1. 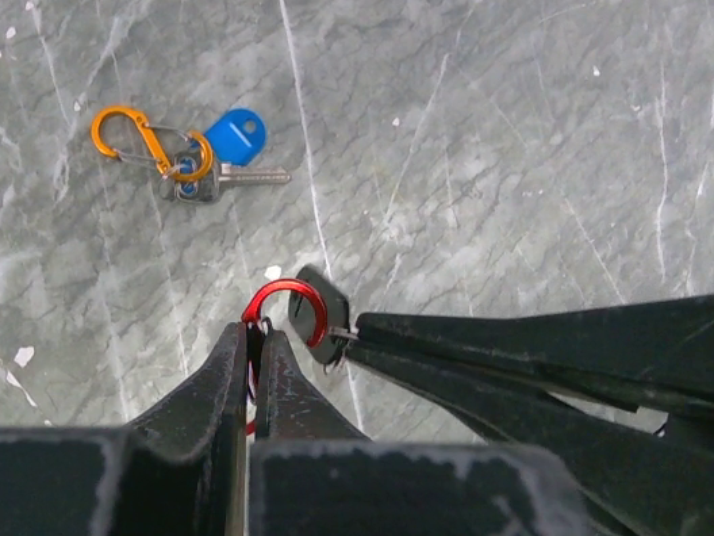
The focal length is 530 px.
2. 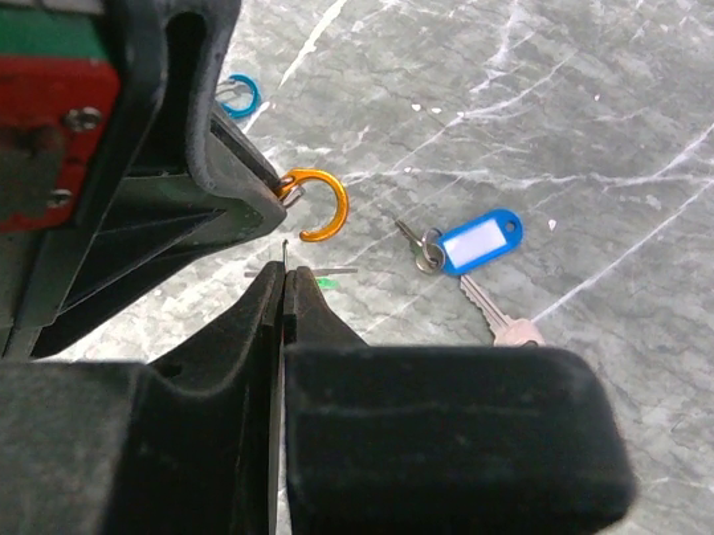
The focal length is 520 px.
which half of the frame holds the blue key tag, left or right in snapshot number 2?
Right
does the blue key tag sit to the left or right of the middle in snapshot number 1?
Left
